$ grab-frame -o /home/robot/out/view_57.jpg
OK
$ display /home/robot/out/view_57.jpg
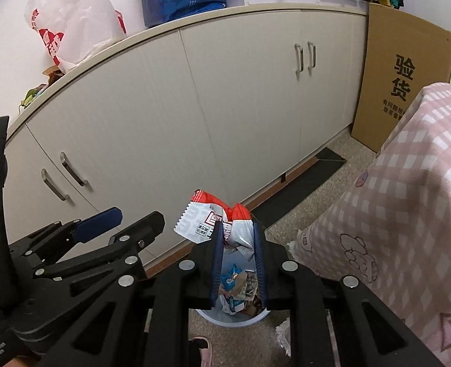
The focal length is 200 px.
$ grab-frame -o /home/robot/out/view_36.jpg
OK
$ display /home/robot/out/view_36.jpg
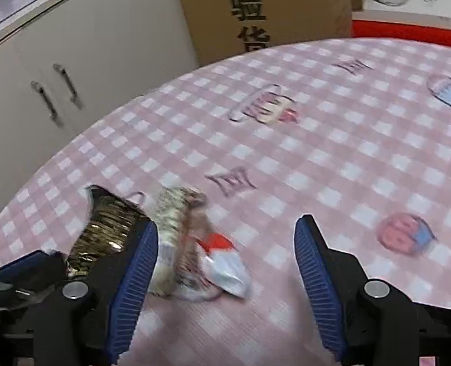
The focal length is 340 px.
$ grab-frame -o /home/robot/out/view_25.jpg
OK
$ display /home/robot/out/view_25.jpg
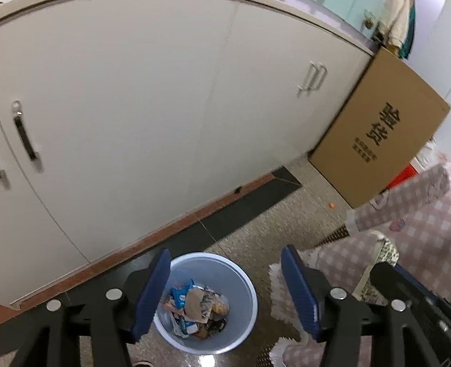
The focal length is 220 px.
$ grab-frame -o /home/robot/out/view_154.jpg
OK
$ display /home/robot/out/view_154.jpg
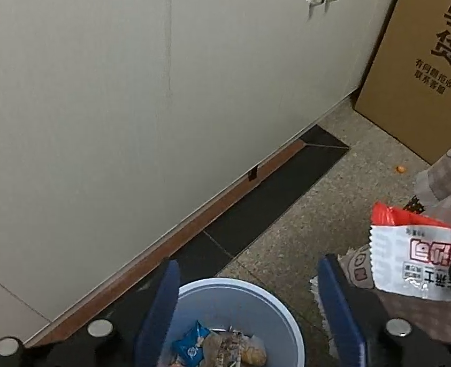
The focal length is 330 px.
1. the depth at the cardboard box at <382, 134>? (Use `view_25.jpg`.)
870mm.
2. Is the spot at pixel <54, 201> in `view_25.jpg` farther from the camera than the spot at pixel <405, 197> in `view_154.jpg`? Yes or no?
No.
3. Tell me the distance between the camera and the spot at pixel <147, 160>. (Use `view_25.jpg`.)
444mm.
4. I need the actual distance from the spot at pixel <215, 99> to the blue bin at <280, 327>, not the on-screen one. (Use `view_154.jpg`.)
407mm.
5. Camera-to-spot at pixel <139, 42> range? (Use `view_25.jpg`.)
240mm.
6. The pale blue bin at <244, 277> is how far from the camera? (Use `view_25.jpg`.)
493mm.
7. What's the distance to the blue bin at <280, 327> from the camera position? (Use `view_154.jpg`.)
503mm.
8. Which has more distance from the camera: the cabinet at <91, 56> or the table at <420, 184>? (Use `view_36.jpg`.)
The cabinet.
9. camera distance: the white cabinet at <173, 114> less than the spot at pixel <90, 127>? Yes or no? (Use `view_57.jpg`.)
No.
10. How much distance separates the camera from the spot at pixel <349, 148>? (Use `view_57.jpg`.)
992mm.
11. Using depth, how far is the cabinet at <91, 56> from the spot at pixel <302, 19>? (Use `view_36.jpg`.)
553mm.
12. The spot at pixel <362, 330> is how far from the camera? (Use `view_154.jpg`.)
76mm.
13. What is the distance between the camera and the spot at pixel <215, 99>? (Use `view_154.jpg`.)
574mm.
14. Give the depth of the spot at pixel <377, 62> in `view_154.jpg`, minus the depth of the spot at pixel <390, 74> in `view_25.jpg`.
340mm.
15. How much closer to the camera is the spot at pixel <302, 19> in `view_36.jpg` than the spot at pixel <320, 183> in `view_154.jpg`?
178mm.
